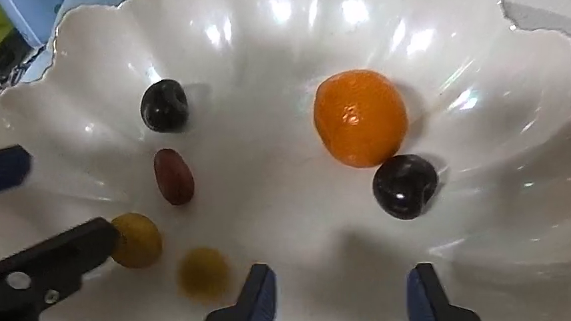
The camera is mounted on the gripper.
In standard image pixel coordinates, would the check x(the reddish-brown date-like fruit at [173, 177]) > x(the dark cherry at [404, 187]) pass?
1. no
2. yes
1
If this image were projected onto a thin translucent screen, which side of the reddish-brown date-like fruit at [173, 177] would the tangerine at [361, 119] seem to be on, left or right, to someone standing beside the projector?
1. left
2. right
2
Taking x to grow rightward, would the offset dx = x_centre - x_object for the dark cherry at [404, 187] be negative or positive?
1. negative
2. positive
1
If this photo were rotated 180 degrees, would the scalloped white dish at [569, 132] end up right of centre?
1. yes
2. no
2
